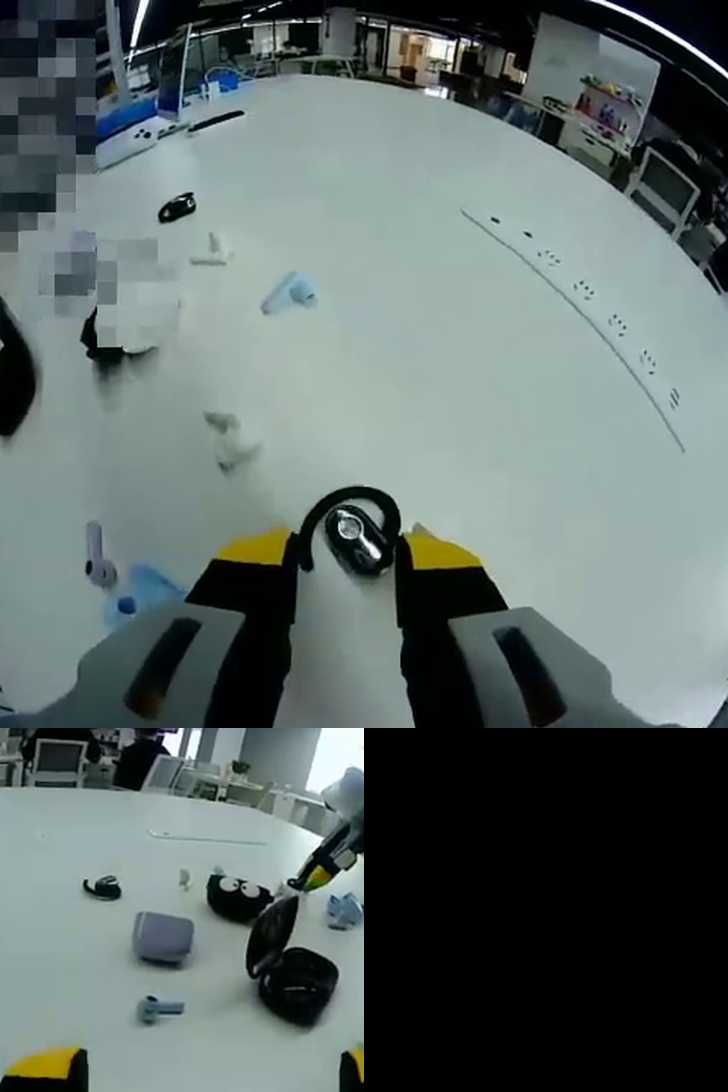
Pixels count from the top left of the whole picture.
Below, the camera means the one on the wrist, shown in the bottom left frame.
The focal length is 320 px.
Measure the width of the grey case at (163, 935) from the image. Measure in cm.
4.8 cm.
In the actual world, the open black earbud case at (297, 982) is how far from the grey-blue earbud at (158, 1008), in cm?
10.9 cm.
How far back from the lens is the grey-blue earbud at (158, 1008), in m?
0.192 m.
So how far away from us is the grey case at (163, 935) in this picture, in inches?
9.6 in.
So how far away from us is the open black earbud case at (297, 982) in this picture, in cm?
23.4 cm.
